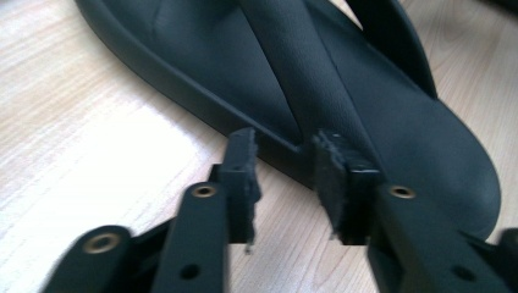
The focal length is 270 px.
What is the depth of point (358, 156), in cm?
8.1
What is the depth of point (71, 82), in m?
0.13
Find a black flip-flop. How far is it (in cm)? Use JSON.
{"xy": [304, 81], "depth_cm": 11.2}
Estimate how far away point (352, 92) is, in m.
0.14
